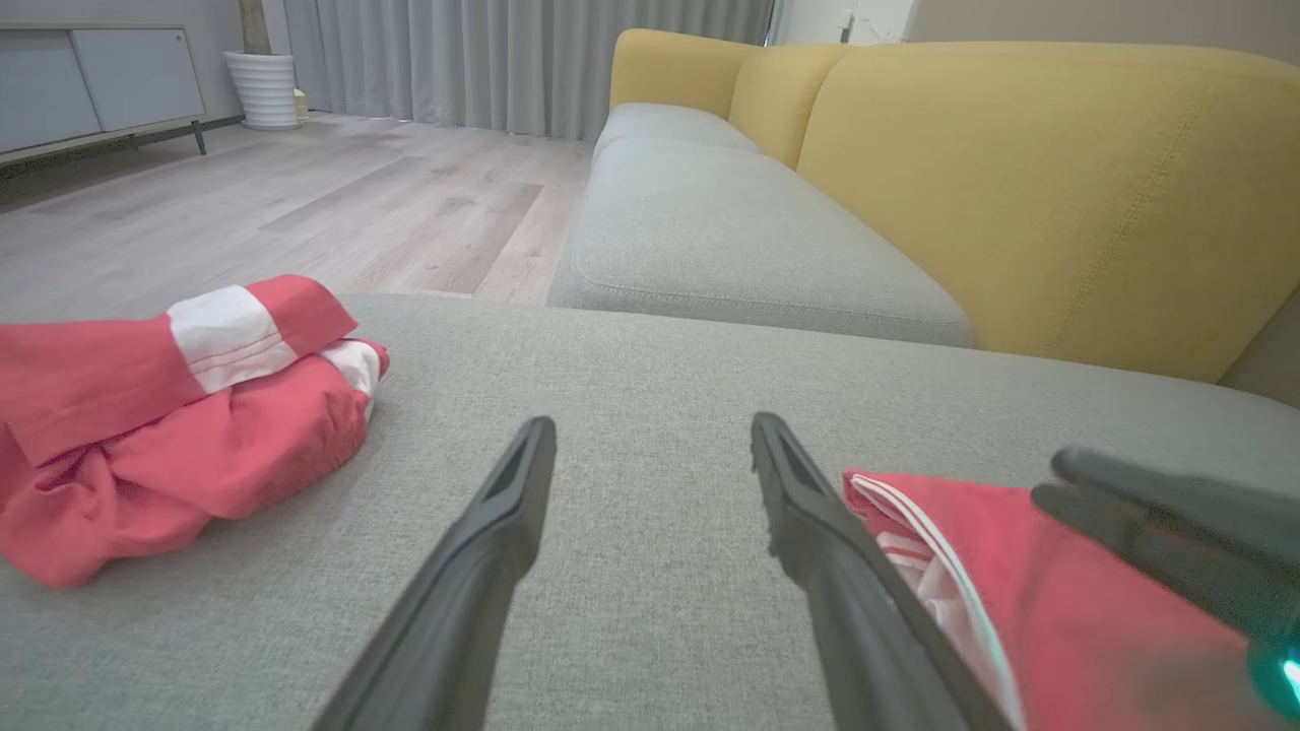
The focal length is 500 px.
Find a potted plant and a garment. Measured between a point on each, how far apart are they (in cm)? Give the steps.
Potted plant: at (259, 69), depth ≈ 248.8 cm
Garment: at (187, 412), depth ≈ 21.5 cm
Difference in the image plane ≈ 249.9 cm
Depth difference = 248.8 − 21.5 = 227.3 cm
Total distance = √(difference in the image plane² + depth difference²) = √(249.9² + 227.3²) = 337.8 cm
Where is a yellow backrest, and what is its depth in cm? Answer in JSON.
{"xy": [1071, 171], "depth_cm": 57.3}
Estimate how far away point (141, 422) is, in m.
0.21
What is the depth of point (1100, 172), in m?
0.54
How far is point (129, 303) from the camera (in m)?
1.04
